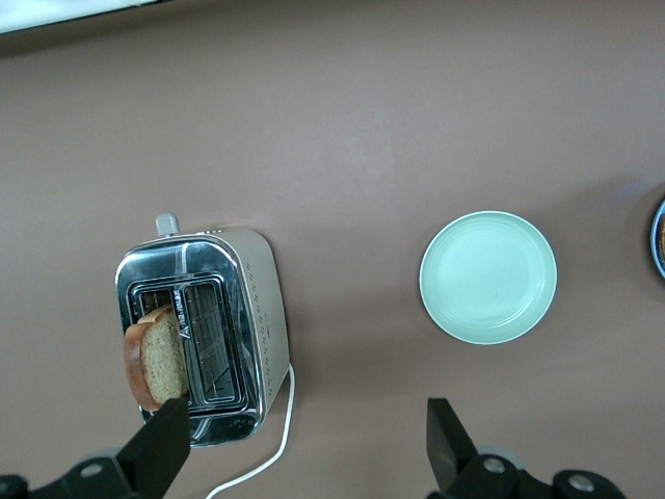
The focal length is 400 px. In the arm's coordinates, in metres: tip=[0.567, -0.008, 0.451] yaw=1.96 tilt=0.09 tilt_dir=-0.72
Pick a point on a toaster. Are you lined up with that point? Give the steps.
Toaster: pixel (215, 276)
Spot straight below the gripper: (352, 256)
Error right in the image ≈ -0.146 m
Error up in the image ≈ 0.005 m (measured parallel to the ground, though from here the point appears below the landing spot)
Image right, in the arm's axes = (cos(yaw), sin(yaw)) = (cos(1.96), sin(1.96)) = (-0.379, 0.925)
Image up, in the arm's axes = (-sin(yaw), cos(yaw)) = (-0.925, -0.379)
Move = error right × image right + error up × image up = -0.146 × (-0.379, 0.925) + 0.005 × (-0.925, -0.379) = (0.051, -0.137) m
Goal = tip + move = (0.567, -0.008) + (0.051, -0.137) = (0.618, -0.145) m
Length of the move = √(0.051² + (-0.137)²) = 0.146 m
Lined up (within 0.02 m)? 0.146 ≥ 0.02, so no
